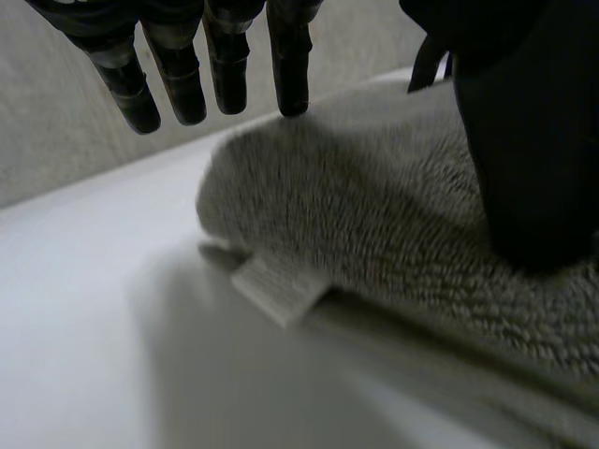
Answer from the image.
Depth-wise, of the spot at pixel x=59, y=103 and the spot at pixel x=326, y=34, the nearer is the spot at pixel x=59, y=103.
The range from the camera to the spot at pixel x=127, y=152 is 59.3 cm.
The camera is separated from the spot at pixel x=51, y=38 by 51.5 cm.
